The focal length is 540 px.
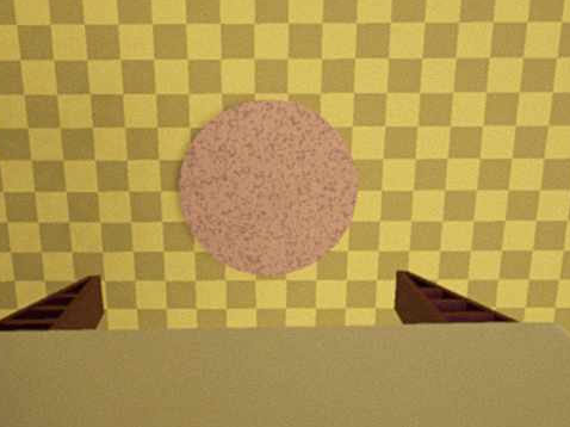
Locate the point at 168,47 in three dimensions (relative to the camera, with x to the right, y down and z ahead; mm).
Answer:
(-58, -82, 266)

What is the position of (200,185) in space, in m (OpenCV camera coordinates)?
(-0.044, -0.014, 0.278)

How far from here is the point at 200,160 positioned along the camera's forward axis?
27.5 centimetres

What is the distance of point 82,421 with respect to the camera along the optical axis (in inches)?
1.95

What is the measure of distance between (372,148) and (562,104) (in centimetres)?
9.7

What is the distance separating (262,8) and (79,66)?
9.5cm

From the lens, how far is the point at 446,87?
277 millimetres

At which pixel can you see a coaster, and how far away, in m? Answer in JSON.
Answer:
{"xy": [268, 187], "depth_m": 0.280}

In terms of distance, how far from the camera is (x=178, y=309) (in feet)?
0.977

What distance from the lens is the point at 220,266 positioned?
0.961 ft

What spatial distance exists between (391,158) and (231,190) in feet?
0.277

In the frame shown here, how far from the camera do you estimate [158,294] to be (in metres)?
0.295

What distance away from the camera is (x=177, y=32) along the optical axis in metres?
0.265

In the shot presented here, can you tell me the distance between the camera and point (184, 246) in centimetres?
29.0

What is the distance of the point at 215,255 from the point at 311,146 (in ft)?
0.253
